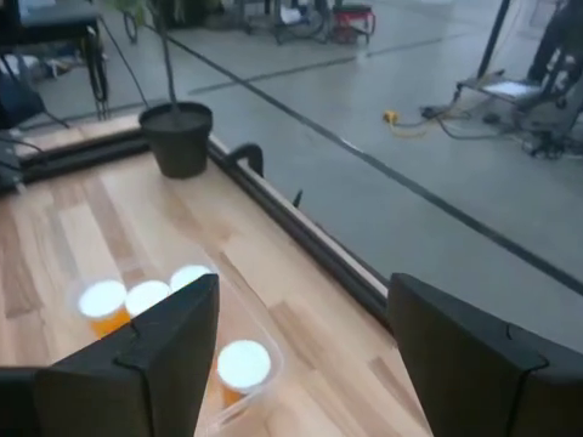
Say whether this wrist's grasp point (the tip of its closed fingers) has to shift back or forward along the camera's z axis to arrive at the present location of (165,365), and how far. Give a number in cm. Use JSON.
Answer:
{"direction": "back", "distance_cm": 4.4}

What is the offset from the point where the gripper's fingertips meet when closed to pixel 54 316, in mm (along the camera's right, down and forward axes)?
(-277, 93, 325)

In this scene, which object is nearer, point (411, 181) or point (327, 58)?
point (411, 181)

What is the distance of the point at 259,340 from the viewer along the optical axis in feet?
1.40

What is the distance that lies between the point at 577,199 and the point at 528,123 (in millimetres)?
804

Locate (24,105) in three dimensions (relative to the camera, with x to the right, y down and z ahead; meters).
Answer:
(-1.162, -0.495, 1.639)

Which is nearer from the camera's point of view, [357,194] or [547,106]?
[357,194]

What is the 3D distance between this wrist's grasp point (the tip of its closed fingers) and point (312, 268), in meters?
0.41

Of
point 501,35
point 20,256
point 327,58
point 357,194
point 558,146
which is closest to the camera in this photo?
point 20,256

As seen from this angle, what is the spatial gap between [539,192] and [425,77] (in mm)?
1792

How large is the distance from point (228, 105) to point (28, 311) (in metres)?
2.82

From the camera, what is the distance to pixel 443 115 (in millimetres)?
3002

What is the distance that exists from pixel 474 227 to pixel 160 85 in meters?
2.65

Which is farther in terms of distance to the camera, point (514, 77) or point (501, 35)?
point (501, 35)

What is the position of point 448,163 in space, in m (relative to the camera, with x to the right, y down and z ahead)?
(0.953, -0.336, 2.459)

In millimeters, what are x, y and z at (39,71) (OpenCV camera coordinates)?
(-2230, -1306, 3335)

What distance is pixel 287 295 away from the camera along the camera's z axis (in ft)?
1.57

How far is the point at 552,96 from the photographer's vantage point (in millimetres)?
2799

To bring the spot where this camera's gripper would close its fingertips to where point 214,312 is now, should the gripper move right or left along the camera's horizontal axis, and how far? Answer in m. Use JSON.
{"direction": "left", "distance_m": 0.023}

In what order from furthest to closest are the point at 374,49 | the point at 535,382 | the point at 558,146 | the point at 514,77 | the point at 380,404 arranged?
the point at 374,49 > the point at 514,77 > the point at 558,146 > the point at 380,404 > the point at 535,382

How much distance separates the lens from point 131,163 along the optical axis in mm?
702

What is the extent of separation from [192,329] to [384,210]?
2.04 metres

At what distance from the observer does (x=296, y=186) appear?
2212mm

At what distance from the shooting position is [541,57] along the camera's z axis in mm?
2839

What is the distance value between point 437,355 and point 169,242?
1.644 feet

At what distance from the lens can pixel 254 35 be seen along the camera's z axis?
4.66m

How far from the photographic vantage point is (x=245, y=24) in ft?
15.40
